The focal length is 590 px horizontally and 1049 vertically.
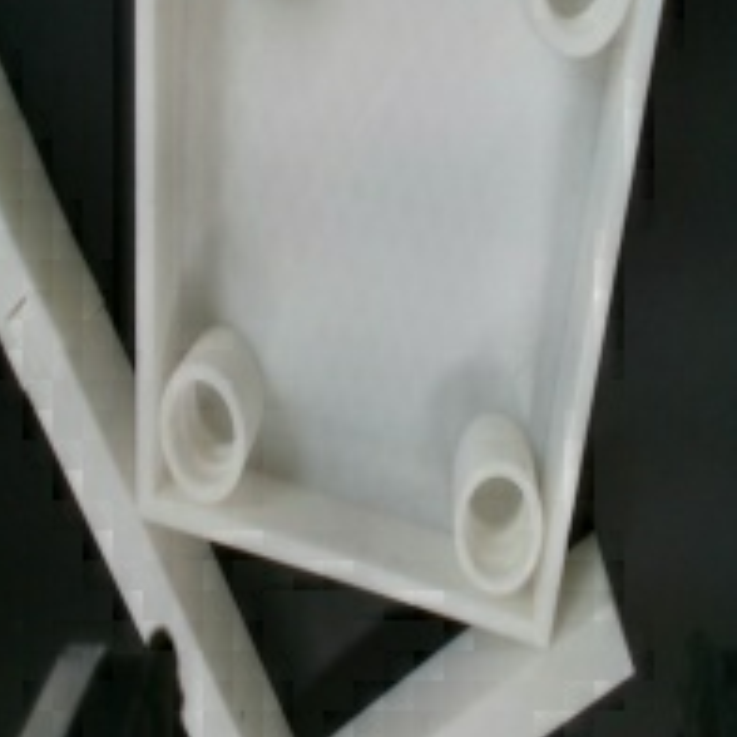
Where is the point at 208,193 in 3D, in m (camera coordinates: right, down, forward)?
(-0.061, -0.037, 0.229)

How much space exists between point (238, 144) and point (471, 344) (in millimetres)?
99

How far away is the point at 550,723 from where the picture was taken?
233mm

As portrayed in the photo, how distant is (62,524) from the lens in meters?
0.27

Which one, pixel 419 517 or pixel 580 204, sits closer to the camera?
pixel 580 204

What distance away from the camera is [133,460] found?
0.24m

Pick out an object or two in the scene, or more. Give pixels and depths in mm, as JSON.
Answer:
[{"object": "panel", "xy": [377, 223], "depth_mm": 227}]

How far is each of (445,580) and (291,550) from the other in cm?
5.8

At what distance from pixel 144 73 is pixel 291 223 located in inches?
2.31

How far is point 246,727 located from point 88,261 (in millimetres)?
126

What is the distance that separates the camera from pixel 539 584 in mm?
217

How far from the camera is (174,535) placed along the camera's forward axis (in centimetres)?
24.4

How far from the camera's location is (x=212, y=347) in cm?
22.6

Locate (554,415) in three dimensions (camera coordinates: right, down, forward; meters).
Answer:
(0.071, 0.010, 0.224)

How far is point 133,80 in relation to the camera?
227mm

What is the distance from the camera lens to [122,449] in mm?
234

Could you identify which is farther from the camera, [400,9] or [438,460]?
[438,460]
